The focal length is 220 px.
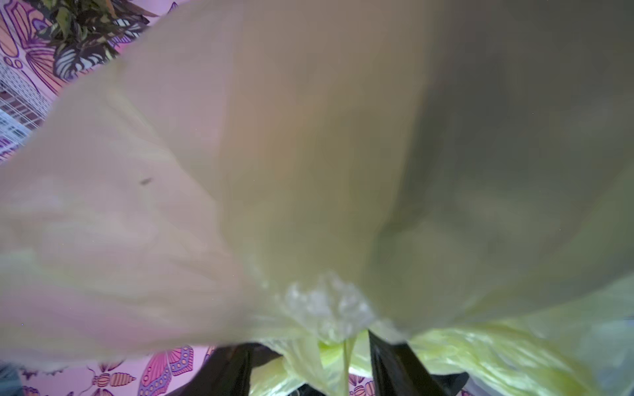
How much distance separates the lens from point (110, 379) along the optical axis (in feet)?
2.10

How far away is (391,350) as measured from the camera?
73 mm

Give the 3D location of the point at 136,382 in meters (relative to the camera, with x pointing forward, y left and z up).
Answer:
(0.669, 0.524, -0.528)

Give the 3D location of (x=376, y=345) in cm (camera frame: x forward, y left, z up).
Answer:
(8.6, -2.5, -5.4)

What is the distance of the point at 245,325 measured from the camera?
3.25 inches

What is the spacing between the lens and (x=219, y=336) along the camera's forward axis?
0.585ft

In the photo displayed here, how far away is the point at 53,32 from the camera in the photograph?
0.851 feet

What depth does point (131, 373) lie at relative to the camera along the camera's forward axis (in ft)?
2.17

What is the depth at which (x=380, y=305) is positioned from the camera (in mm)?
160

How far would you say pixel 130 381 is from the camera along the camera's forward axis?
2.176ft

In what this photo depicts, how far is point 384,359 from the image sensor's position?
0.08m
